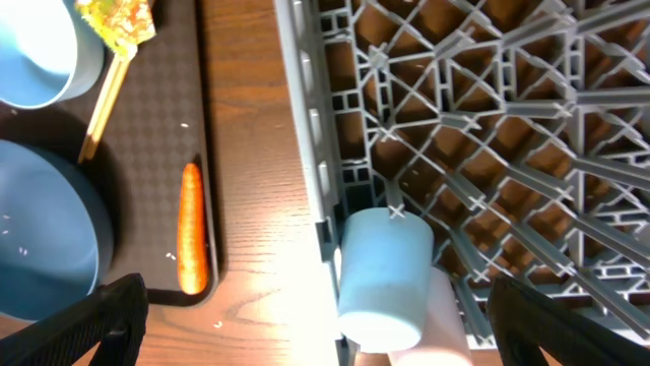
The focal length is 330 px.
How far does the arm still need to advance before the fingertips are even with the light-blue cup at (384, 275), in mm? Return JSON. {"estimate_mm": 109}
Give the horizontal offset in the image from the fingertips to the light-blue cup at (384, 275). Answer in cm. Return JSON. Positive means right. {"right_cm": 4.3}
